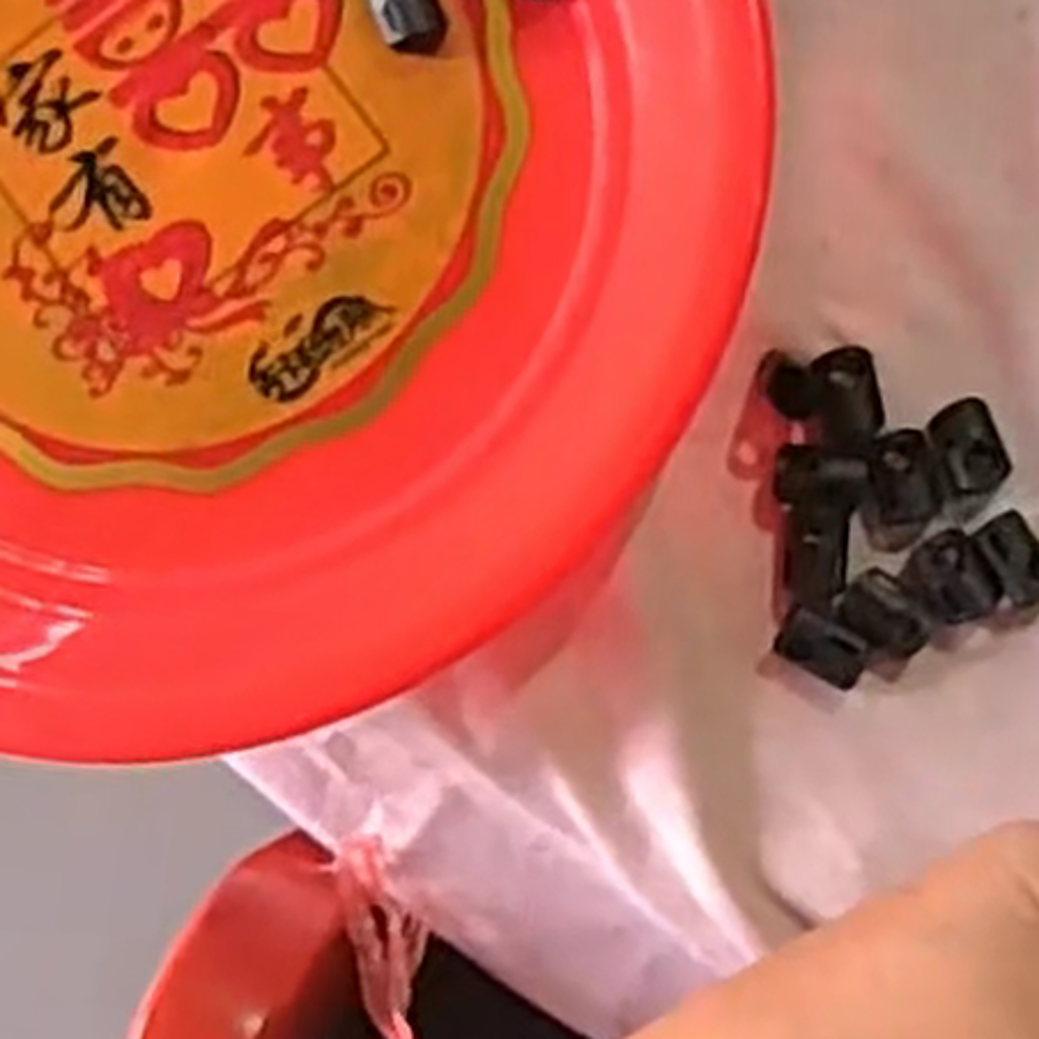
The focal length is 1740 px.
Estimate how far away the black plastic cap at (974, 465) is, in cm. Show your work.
Opposite edges: (953, 400), (986, 508)
Physical size ≈ 2.4 cm
Size in the image = √((986 − 953)² + (508 − 400)²) = 113 px
Depth = focal length × physical size ÷ size in the image = 1740 × 2.4 ÷ 113 = 37.0 cm
